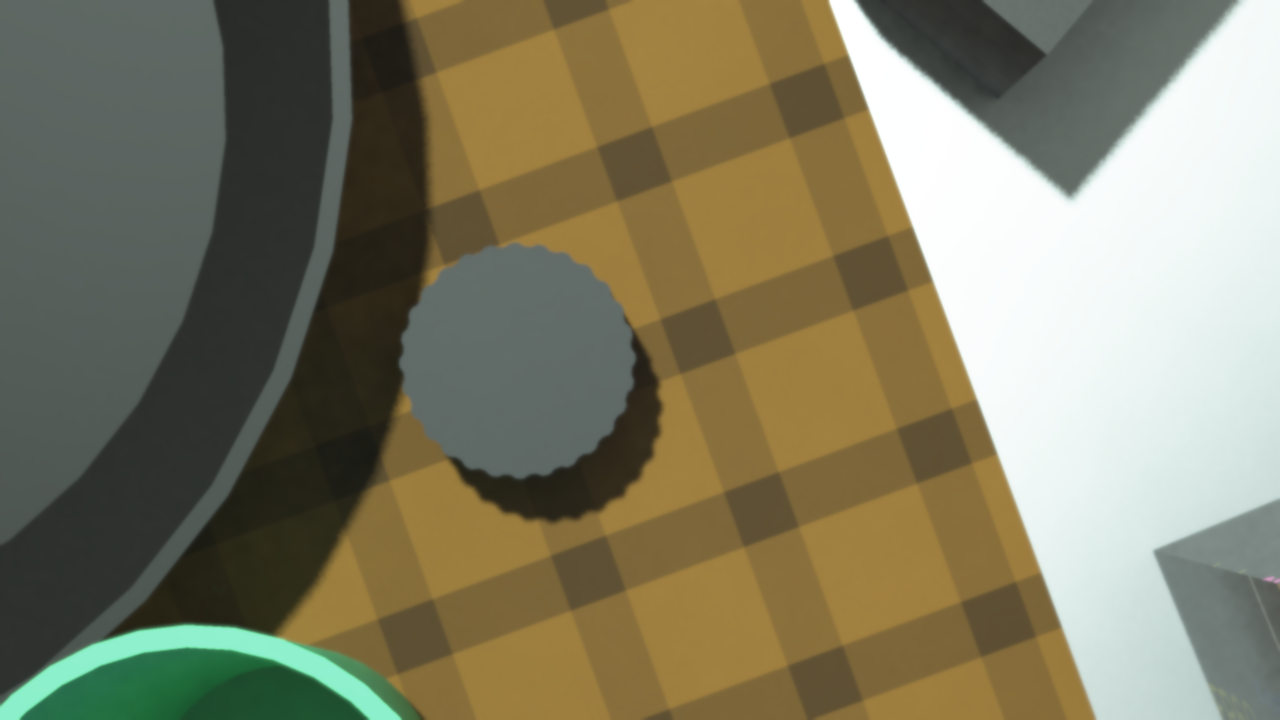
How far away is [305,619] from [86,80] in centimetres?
10.1

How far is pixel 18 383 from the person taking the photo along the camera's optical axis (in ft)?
1.396

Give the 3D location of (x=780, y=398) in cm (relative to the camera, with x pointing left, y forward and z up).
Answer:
(-2.5, 42.9, -0.7)

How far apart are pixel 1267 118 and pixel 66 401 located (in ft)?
0.708

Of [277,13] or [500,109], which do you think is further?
[500,109]

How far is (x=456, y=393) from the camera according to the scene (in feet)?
1.333

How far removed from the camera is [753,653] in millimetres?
428

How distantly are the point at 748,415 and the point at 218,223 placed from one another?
9.8 centimetres

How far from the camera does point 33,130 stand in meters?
0.426

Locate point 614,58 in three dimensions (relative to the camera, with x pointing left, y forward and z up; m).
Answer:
(0.004, 0.430, 0.053)

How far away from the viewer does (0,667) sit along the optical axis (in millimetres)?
391

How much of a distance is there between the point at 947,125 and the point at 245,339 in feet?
0.421

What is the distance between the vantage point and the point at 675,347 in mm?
429

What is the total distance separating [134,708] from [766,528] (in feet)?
0.370

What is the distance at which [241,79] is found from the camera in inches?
16.50

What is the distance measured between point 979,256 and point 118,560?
0.513 ft

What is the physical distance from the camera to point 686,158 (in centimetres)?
43.0

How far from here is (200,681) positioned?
0.408 m

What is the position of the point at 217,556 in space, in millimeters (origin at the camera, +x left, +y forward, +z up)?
(74, 429, -34)
